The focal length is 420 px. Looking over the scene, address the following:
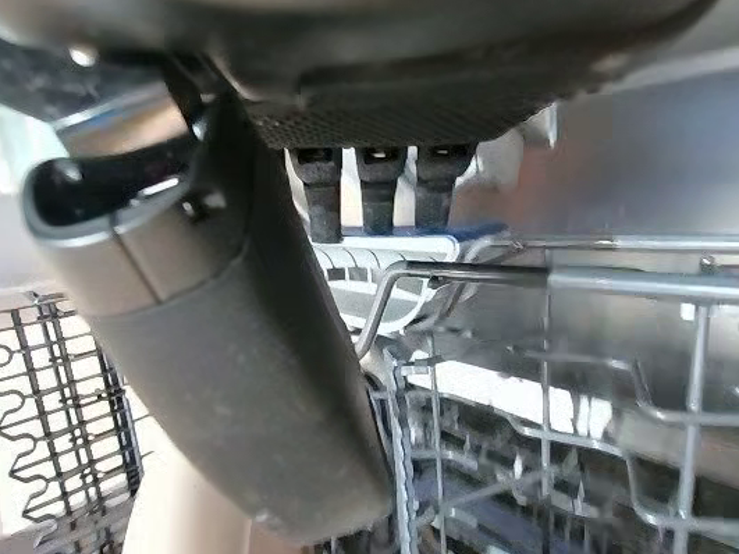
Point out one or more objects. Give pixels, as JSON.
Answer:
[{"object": "cream plate", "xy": [178, 553]}]

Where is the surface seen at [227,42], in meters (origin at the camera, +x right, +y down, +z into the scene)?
(-0.016, -0.026, 0.048)

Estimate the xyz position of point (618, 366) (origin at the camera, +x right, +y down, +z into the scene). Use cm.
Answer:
(12.6, 4.6, 21.8)

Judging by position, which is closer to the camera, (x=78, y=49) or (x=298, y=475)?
(x=78, y=49)

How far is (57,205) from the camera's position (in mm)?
49

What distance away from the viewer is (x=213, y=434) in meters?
0.064

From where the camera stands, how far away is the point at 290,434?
0.068m

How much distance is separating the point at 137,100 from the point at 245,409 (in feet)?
0.142

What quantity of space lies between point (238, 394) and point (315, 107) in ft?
0.149

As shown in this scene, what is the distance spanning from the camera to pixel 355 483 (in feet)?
0.273

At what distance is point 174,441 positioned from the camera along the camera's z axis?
65mm

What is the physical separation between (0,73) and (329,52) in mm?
36

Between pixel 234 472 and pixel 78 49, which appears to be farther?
pixel 234 472

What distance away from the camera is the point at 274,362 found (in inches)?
2.36

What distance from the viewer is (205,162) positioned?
0.155ft

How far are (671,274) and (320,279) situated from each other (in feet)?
0.348

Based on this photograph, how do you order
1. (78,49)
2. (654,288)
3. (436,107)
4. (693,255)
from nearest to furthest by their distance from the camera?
(78,49) → (436,107) → (654,288) → (693,255)

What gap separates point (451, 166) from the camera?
0.129 metres
